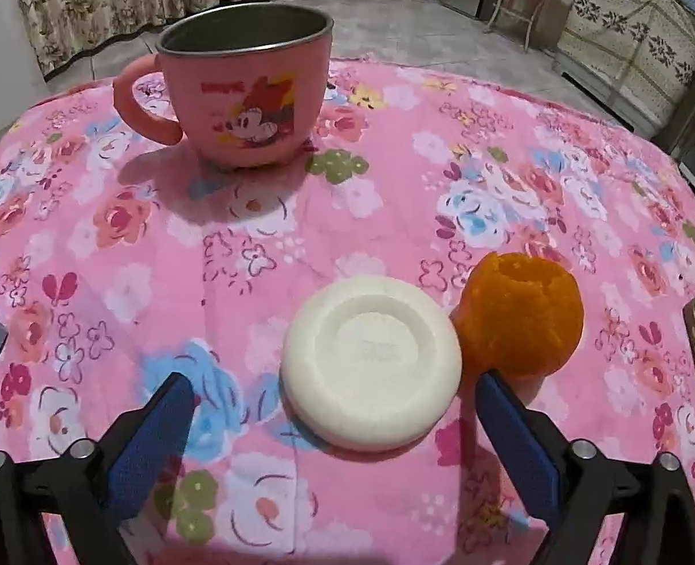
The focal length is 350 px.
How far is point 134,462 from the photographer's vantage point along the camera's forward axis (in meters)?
0.067

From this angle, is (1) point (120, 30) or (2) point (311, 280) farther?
(1) point (120, 30)

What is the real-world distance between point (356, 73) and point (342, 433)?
226mm

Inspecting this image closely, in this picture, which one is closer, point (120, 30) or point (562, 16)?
point (120, 30)

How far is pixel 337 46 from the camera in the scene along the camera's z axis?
49.88 inches

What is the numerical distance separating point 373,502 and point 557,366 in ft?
0.241

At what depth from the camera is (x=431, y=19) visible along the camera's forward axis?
1.678m

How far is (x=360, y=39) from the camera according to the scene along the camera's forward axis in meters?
1.336

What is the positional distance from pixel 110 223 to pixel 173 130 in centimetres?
5.7

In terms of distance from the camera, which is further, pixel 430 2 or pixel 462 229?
pixel 430 2

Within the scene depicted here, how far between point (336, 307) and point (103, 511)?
8.6 centimetres

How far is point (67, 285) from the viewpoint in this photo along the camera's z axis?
4.83 inches

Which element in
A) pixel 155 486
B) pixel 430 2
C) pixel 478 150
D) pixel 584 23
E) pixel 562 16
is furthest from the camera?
pixel 430 2

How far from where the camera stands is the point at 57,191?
0.150 metres

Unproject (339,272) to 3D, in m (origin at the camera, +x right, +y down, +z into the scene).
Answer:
(-0.003, -0.004, 0.140)

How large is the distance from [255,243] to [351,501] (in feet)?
0.345

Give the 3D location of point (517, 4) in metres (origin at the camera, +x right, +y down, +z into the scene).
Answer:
(1.184, -1.873, 1.640)

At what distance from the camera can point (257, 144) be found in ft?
0.461

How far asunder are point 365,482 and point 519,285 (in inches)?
3.09

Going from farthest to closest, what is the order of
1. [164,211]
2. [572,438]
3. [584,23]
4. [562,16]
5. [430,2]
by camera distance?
[430,2] > [562,16] > [584,23] > [164,211] > [572,438]

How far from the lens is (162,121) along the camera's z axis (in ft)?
0.488

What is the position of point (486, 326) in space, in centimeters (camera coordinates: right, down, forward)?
(4.3, 1.3, 10.3)

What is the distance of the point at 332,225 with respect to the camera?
15.2cm
